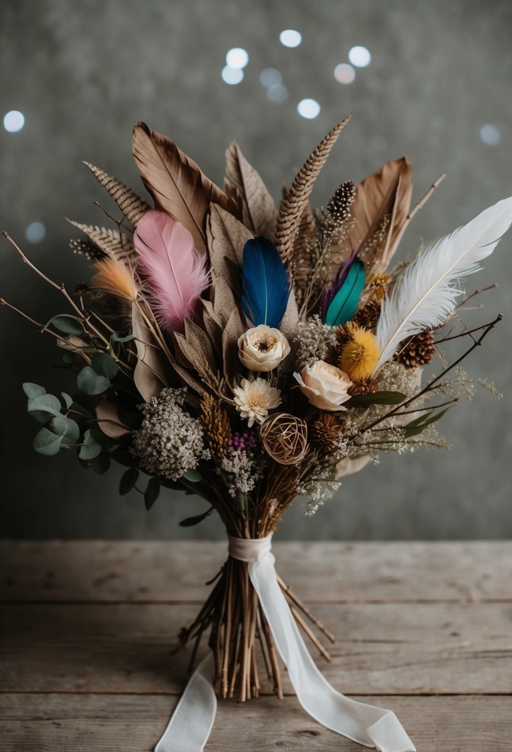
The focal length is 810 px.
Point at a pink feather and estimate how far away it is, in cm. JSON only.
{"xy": [170, 268], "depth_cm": 67.9}
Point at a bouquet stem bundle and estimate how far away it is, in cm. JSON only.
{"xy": [244, 634], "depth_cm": 72.7}
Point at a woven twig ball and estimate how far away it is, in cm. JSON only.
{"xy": [285, 438], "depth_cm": 63.7}
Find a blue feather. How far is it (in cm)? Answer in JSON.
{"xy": [264, 284], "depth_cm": 66.6}
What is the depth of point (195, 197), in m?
0.72
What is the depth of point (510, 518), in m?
0.98
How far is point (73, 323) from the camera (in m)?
0.68
